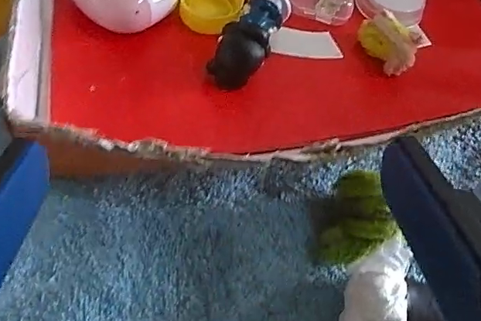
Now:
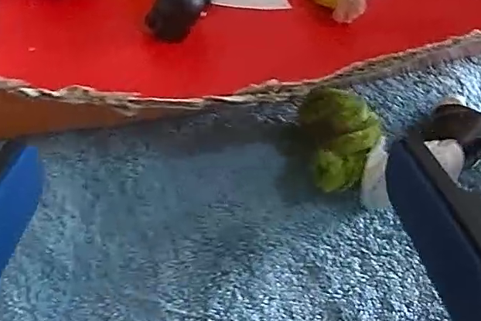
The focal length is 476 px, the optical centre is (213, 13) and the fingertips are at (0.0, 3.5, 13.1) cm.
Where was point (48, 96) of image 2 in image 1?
[122, 149]
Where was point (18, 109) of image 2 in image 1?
[88, 157]
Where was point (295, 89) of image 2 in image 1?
[351, 149]
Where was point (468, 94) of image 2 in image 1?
out of view
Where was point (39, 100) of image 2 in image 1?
[114, 153]
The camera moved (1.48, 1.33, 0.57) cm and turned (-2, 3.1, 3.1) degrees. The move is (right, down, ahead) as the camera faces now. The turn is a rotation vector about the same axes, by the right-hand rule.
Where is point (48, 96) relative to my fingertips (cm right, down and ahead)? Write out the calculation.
Same point in image 1: (122, 149)
Lens distortion: too large to triangulate
Depth ≈ 12.6 cm
Right of the camera ≈ -4.6 cm
Down from the camera ≈ 2.3 cm
From the fingertips = (right, down, depth) − fingertips = (-4.6, 2.3, 12.6) − (0.0, 3.5, 13.1) = (-4.6, -1.2, -0.5) cm
If I closed now, would that point be between the fingertips? maybe
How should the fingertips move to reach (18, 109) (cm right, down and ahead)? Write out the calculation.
Same point in image 1: (88, 157)
Lens distortion: too large to triangulate
Depth ≈ 13.7 cm
Right of the camera ≈ -6.1 cm
Down from the camera ≈ 3.0 cm
From the fingertips = (right, down, depth) − fingertips = (-6.1, 3.0, 13.7) − (0.0, 3.5, 13.1) = (-6.1, -0.5, 0.6) cm
If I closed now, would that point be between the fingertips? no
